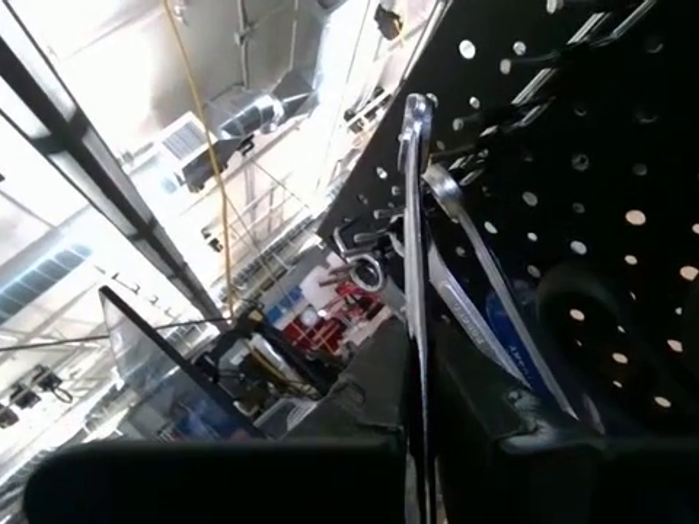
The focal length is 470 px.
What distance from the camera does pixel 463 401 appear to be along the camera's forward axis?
71mm

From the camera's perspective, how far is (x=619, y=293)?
159 millimetres

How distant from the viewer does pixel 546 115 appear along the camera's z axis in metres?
0.143

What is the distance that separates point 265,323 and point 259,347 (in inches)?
4.37

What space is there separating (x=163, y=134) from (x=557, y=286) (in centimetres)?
361.5

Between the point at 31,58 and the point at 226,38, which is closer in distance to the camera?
the point at 31,58

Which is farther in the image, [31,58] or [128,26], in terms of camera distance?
[128,26]

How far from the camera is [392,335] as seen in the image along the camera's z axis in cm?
9.4

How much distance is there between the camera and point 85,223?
10.899 ft

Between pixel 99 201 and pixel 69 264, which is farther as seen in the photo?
pixel 69 264

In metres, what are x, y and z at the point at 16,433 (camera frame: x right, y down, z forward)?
(-2.979, 1.536, 4.307)

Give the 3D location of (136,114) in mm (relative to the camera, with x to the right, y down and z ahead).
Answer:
(-1435, -996, 3229)

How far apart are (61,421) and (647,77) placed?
17.593 ft

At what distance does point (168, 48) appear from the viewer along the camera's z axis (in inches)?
118.60

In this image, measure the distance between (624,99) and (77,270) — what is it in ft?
12.670

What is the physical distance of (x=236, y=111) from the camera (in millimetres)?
3586

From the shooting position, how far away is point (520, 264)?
0.185 metres
